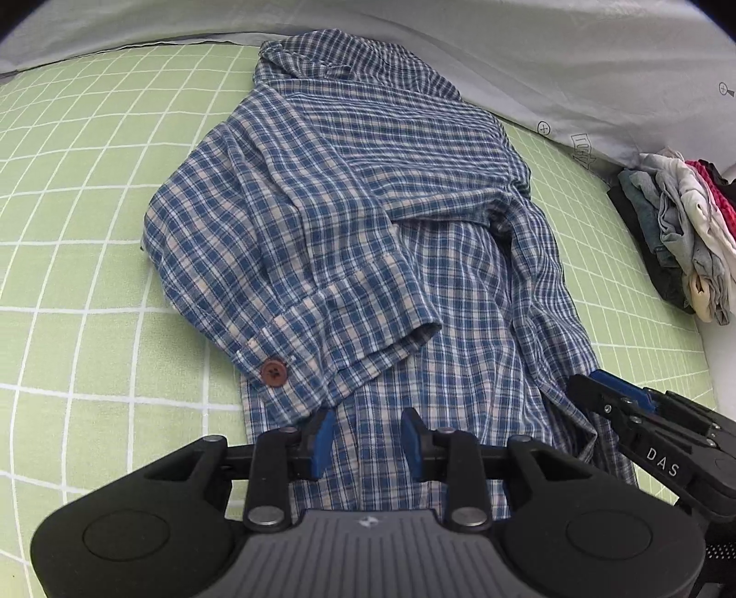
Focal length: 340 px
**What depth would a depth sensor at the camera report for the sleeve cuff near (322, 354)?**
Roughly 6.5 inches.

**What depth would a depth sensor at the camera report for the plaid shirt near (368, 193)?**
Roughly 7.0 inches.

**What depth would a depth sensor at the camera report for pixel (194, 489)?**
Roughly 2.4 inches.

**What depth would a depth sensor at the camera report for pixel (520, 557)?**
Roughly 1.7 inches.

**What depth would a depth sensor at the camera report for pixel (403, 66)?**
Roughly 12.4 inches.

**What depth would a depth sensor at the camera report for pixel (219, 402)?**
Roughly 6.1 inches.

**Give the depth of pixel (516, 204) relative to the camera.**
Roughly 9.1 inches.

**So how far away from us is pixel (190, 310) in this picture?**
Roughly 5.3 inches.

